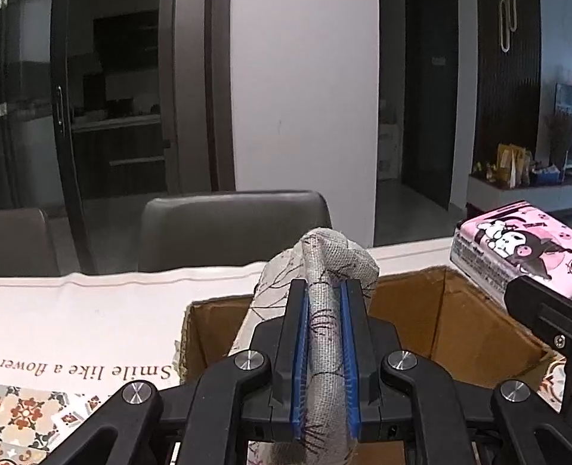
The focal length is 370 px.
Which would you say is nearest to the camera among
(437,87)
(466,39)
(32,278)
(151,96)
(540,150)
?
(32,278)

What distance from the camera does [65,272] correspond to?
155.1 cm

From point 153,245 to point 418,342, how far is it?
19.59 inches

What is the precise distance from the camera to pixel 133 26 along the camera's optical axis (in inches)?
109.72

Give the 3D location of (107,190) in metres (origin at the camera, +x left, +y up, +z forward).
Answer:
(1.657, 0.352, 3.085)

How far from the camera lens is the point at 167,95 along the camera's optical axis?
1472 mm

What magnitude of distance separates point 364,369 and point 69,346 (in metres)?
0.490

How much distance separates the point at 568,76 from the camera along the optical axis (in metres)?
2.165

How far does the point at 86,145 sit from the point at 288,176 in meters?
2.456

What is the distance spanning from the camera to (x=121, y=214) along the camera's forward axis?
2773mm

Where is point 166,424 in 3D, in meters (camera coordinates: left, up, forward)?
(0.027, -0.042, 0.070)

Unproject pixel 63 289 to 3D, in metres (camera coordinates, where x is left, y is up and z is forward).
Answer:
(0.395, -0.109, 0.559)

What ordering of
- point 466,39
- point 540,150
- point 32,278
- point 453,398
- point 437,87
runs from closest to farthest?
1. point 453,398
2. point 32,278
3. point 466,39
4. point 540,150
5. point 437,87

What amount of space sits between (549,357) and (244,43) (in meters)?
1.322

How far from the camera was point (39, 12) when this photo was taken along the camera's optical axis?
1090 millimetres

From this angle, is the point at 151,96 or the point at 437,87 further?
the point at 151,96

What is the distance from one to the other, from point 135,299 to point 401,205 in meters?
2.723

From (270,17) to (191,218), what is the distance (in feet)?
3.019

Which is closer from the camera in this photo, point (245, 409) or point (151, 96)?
point (245, 409)

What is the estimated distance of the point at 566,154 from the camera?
84.61 inches

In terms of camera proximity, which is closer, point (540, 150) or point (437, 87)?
point (540, 150)

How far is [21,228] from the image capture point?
0.612 metres

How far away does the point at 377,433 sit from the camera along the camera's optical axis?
0.068 meters
